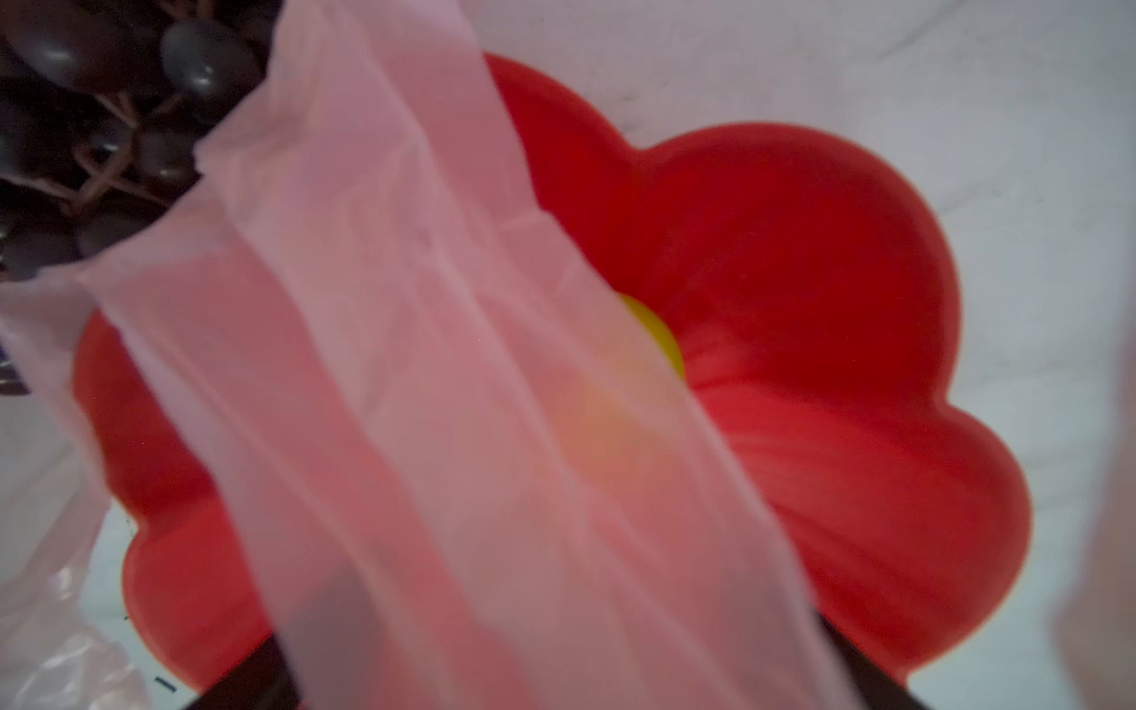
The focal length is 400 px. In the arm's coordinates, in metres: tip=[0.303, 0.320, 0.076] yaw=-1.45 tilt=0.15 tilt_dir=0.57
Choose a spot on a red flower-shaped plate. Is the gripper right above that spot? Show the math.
Red flower-shaped plate: pixel (755, 228)
Going straight down, the gripper lands at: (559, 420)
Gap right in the image: about 0.048 m
Gap up in the image: about 0.071 m
Image right, in the arm's axes = (cos(yaw), sin(yaw)) = (cos(-1.45), sin(-1.45)) = (0.121, -0.993)
Image up, in the arm's axes = (-sin(yaw), cos(yaw)) = (0.993, 0.121)
Move = gap right * image right + gap up * image up = 0.048 * (0.121, -0.993) + 0.071 * (0.993, 0.121) = (0.076, -0.039) m
New position = tip + move = (0.303, 0.320) + (0.076, -0.039) = (0.379, 0.281) m
Distance to move = sqrt(0.076^2 + (-0.039)^2) = 0.085 m
Lined up (within 0.02 m)? 0.085 >= 0.02, so no
